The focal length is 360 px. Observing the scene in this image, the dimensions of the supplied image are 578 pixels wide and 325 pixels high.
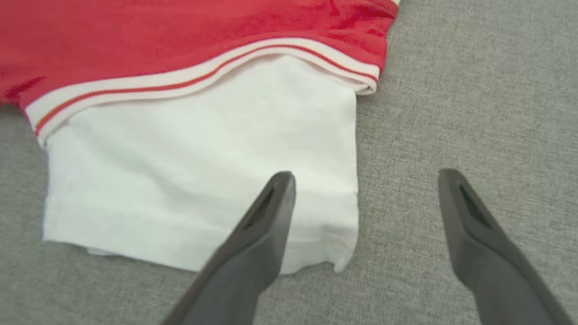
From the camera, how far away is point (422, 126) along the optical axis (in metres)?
0.159

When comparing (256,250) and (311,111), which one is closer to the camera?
(256,250)

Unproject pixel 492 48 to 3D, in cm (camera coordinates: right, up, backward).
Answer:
(11.1, 6.2, -17.8)

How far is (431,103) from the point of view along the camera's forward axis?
164mm

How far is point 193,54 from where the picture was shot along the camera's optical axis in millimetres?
182

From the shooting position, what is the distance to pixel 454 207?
0.276 feet

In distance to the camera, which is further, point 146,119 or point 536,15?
point 536,15

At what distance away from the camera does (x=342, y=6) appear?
0.610 ft

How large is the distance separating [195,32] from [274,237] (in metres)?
0.136

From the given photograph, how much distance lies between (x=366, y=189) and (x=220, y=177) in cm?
5.9

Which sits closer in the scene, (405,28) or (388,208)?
(388,208)

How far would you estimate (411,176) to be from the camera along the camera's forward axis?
148 mm

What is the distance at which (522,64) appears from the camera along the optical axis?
0.560 ft

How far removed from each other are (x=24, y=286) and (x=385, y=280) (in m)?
0.141

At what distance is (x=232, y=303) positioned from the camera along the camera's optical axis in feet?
0.239

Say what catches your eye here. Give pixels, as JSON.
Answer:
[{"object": "red-and-white striped band", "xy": [200, 78]}]

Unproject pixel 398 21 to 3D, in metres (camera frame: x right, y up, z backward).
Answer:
(0.062, 0.081, -0.194)
